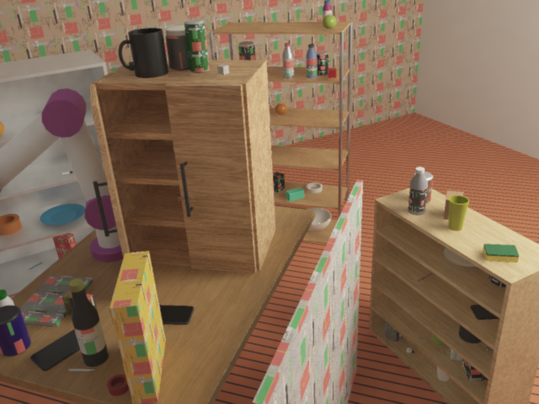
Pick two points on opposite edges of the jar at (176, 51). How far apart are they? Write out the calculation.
Actual size: about 11.3 cm
Edge pixels: (174, 27), (179, 69)
Apparent size = sqrt((179 - 174)^2 + (69 - 27)^2) = 42 px
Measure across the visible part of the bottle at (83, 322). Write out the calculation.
Actual size: about 5.7 cm
Edge pixels: (73, 325), (98, 319)
Apparent size = sqrt((98 - 73)^2 + (325 - 319)^2) = 26 px
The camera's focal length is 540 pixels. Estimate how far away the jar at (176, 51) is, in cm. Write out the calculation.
Distance from the camera = focal length * actual size / apparent size = 540 * 11.3 / 42 = 145.3 cm
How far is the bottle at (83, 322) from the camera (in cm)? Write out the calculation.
Distance from the camera = focal length * actual size / apparent size = 540 * 5.7 / 26 = 118.4 cm
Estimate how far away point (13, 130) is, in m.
2.24
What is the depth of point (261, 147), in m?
1.55
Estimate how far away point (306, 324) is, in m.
1.27
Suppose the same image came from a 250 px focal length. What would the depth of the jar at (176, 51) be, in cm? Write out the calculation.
Distance from the camera = focal length * actual size / apparent size = 250 * 11.3 / 42 = 67.3 cm
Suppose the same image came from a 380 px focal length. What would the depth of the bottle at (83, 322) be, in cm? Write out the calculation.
Distance from the camera = focal length * actual size / apparent size = 380 * 5.7 / 26 = 83.3 cm
